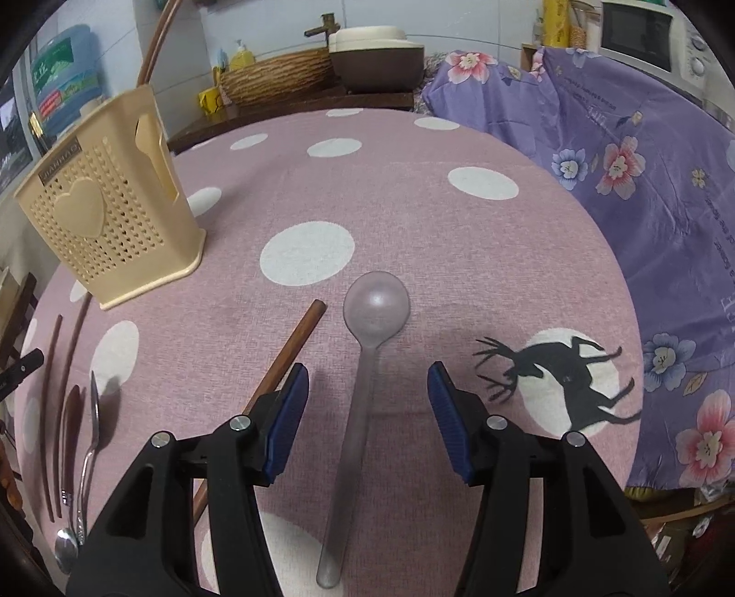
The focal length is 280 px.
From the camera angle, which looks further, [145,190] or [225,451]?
[145,190]

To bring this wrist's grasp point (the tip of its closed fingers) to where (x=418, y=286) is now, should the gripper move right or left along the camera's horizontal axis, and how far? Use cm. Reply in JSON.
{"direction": "right", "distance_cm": 3.0}

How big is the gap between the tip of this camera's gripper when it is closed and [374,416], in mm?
20

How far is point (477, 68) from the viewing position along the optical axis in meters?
0.470

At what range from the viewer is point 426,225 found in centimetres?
20.8

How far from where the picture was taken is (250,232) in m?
0.224

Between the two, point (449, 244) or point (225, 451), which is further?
point (449, 244)

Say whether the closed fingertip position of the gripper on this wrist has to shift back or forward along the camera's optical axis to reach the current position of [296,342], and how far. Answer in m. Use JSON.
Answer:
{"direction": "forward", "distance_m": 0.020}

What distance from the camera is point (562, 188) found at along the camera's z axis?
0.780ft

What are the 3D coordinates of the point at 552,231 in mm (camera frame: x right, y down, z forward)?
(154, -55, 195)

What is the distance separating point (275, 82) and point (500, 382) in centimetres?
81.8

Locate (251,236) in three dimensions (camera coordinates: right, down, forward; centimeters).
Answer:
(-9.8, -5.0, 21.9)

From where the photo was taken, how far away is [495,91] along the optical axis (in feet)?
1.596

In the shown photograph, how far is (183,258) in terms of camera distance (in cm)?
19.0

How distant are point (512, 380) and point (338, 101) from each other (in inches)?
27.88

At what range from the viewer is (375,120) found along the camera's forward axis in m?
0.392

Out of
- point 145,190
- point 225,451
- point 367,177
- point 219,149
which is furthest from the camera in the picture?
point 219,149

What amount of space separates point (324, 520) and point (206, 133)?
35.48 inches

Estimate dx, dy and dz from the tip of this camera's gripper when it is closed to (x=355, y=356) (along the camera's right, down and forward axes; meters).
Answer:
(-0.008, -0.006, 0.016)

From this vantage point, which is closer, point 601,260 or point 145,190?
point 145,190

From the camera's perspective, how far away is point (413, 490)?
0.100 metres

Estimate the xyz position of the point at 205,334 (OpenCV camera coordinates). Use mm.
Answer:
(-105, 24, 161)

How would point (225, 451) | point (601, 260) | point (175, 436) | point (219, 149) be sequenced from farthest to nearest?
point (219, 149) > point (601, 260) > point (175, 436) > point (225, 451)

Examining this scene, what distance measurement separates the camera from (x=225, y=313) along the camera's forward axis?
0.170 meters

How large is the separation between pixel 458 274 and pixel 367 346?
0.075m

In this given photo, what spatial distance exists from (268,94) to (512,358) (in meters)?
0.827

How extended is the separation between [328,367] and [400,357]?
38 millimetres
